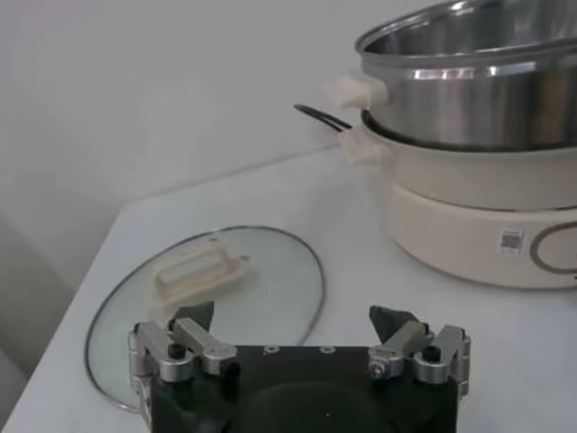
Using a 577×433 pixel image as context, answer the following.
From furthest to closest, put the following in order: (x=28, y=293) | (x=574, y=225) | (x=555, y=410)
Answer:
(x=28, y=293) > (x=574, y=225) > (x=555, y=410)

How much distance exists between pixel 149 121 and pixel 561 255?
0.606 metres

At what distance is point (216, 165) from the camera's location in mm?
715

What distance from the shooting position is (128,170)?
2.289ft

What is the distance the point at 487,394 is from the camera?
11.47 inches

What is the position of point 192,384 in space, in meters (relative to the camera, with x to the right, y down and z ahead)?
(-0.035, 0.061, 0.139)

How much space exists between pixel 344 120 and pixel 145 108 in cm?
35.5

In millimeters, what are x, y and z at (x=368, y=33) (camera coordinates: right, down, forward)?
(88, -202, 430)

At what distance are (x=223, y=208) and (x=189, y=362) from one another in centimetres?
48.6

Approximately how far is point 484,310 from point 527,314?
0.033m

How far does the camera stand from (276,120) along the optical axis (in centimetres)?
68.9

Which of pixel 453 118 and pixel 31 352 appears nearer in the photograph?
pixel 453 118

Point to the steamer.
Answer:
(507, 70)

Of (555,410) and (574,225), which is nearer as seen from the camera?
(555,410)

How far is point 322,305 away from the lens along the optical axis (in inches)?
15.71

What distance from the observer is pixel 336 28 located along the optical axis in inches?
24.57

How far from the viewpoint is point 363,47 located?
0.406m

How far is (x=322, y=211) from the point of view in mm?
553
